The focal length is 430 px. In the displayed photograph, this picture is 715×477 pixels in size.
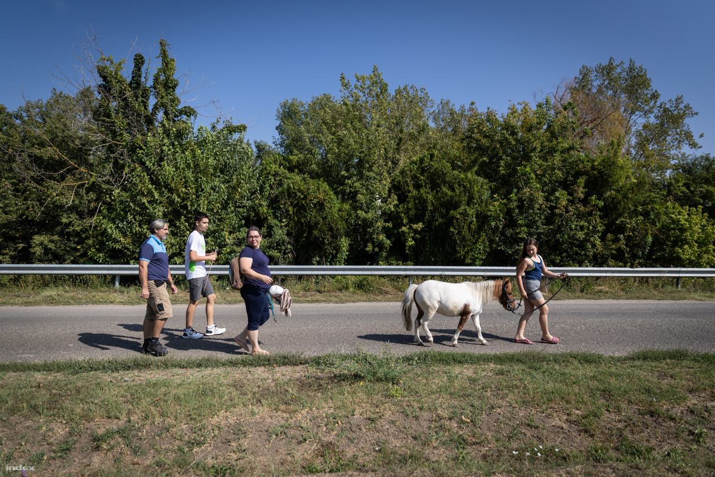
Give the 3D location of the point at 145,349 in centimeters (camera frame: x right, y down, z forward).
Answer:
(-300, 157, 604)

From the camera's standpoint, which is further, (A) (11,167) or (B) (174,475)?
(A) (11,167)

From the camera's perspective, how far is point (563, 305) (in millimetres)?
10570

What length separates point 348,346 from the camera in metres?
6.68

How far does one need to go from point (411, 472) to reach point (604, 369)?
11.2 feet

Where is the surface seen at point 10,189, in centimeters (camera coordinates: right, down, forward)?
(-1354, -190, 1662)

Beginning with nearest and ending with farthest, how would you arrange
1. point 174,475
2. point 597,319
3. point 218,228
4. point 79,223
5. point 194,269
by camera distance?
point 174,475 → point 194,269 → point 597,319 → point 218,228 → point 79,223

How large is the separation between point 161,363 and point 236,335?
6.14 feet

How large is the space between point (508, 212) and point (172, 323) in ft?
39.9

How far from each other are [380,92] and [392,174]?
13.1m

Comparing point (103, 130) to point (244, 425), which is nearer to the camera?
point (244, 425)

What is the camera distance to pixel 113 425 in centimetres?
395

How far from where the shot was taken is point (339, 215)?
1416 centimetres

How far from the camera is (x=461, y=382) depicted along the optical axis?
4.98 metres

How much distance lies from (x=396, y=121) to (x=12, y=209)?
760 inches

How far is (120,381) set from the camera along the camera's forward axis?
4.94 m

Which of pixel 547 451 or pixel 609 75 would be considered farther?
pixel 609 75

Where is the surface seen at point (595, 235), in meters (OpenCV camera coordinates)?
(8.71, -0.10, 15.58)

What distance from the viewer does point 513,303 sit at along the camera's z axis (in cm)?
696

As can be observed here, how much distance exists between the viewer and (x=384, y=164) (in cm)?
1805

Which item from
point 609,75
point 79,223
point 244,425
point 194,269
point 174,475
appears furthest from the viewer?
point 609,75

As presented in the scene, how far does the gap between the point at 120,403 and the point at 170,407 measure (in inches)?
21.4

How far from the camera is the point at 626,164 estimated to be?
16453mm
